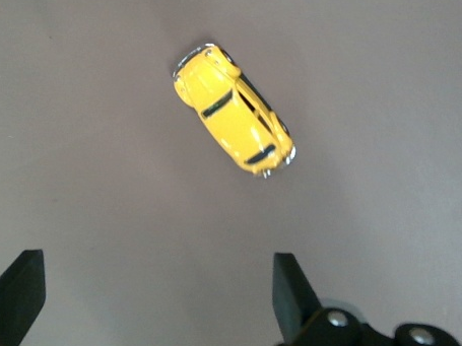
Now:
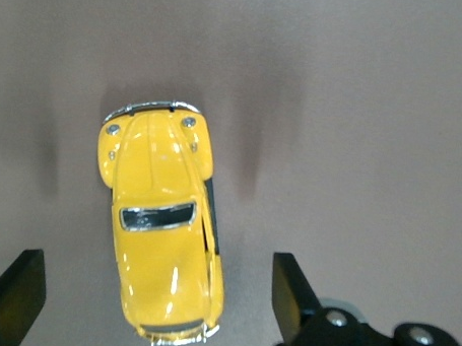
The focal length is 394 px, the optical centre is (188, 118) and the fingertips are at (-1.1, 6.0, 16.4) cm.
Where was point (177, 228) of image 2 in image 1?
[228, 104]
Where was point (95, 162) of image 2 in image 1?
[179, 98]
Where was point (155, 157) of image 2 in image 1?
[202, 79]
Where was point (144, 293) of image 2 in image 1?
[234, 143]
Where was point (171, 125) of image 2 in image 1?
[202, 60]
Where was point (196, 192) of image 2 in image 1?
[230, 83]
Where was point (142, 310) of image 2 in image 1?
[239, 152]
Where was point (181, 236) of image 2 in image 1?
[232, 107]
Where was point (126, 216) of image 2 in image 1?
[204, 113]
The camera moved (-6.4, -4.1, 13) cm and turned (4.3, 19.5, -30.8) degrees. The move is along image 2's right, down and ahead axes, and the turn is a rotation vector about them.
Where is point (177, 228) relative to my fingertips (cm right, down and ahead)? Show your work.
Same point in image 1: (228, 104)
Lens distortion: small
With the camera's turn undone = (228, 104) rotated by (-4.3, -19.5, 30.8) degrees = (92, 119)
Disparity in y = 119 - 228 = -109 px
Pixels from centre = 119 - 118 = 1 px
Depth = (focal length * move down - pixels from centre * move ahead) / disparity = (394 * (-4.1) - 1 * 13) / (-109) = (-1615.4 - 13) / (-109) = -1628.4 / (-109) = 14.9 cm
Right of the camera = (x - centre x) * depth / focal length = (177 - 188) * 14.9 / 394 = -0.4 cm
Down from the camera = (y - centre y) * depth / focal length = (228 - 118) * 14.9 / 394 = 4.2 cm
From the fingertips = (right, down, depth) - fingertips = (-0.4, 4.2, 14.9) - (-1.1, 6.0, 16.4) = (0.7, -1.8, -1.5) cm
Would closing now pinch that exact spot? no
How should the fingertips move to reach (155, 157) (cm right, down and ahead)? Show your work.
Same point in image 1: (202, 79)
Lens distortion: small
With the camera's turn undone = (202, 79) rotated by (-4.3, -19.5, 30.8) degrees = (82, 83)
Disparity in y = 83 - 157 = -74 px
Pixels from centre = 83 - 118 = -35 px
Depth = (focal length * move down - pixels from centre * move ahead) / disparity = (394 * (-4.1) - (-35) * 13) / (-74) = (-1615.4 - (-455)) / (-74) = -1160.4 / (-74) = 15.7 cm
Right of the camera = (x - centre x) * depth / focal length = (155 - 188) * 15.7 / 394 = -1.3 cm
Down from the camera = (y - centre y) * depth / focal length = (157 - 118) * 15.7 / 394 = 1.6 cm
From the fingertips = (right, down, depth) - fingertips = (-1.3, 1.6, 15.7) - (-1.1, 6.0, 16.4) = (-0.2, -4.4, -0.7) cm
Would closing now pinch that exact spot? no
